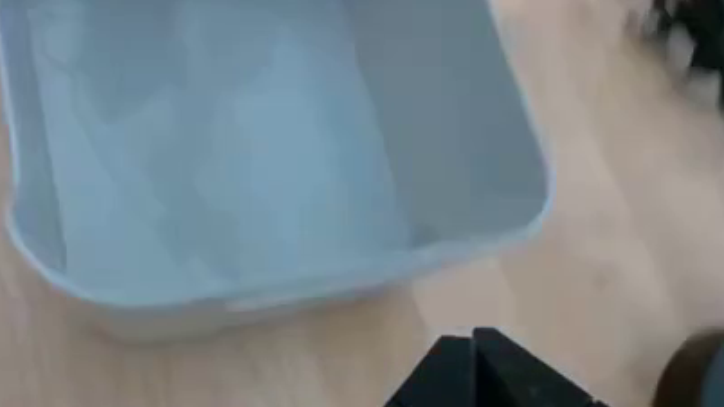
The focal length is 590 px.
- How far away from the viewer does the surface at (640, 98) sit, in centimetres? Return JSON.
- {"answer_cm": 34.4}
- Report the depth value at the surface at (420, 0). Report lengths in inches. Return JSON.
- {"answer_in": 8.9}
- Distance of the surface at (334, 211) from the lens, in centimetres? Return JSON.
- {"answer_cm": 23.3}
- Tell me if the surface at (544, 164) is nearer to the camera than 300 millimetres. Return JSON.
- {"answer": true}
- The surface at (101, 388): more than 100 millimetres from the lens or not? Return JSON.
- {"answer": true}
